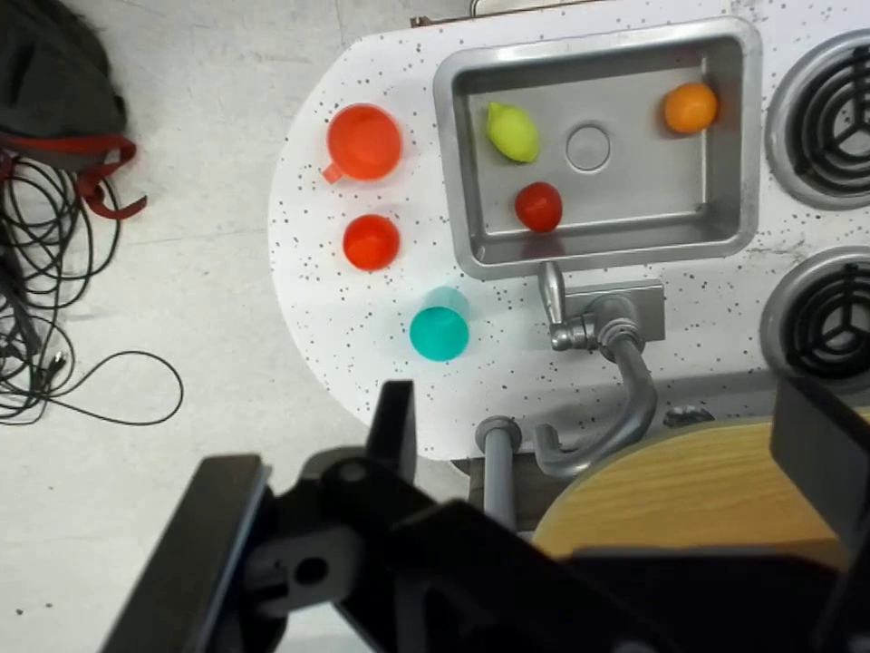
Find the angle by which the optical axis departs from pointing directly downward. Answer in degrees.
22
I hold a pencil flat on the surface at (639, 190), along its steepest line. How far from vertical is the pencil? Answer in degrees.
86
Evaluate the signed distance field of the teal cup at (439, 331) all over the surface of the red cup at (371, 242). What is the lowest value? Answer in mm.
42
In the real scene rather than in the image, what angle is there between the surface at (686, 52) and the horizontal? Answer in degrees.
74
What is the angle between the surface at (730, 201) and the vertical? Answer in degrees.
14
